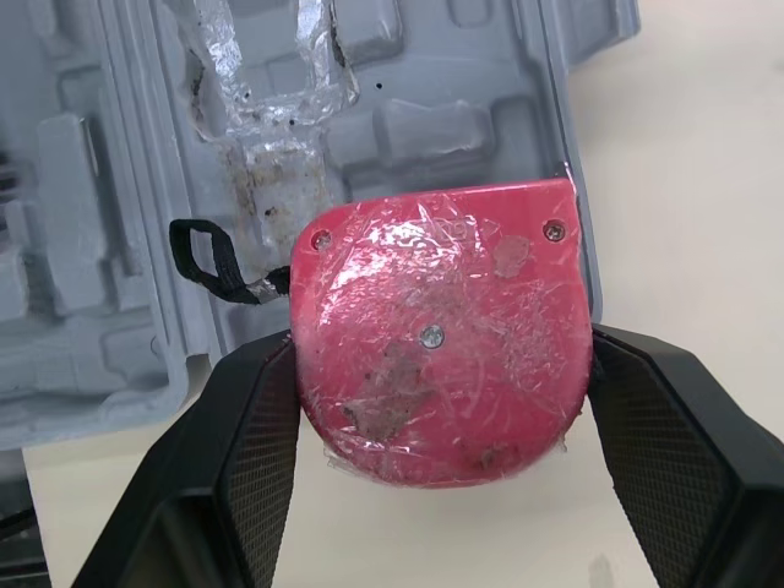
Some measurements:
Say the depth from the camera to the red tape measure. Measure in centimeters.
8.9 cm
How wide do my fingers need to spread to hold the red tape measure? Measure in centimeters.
5.5 cm
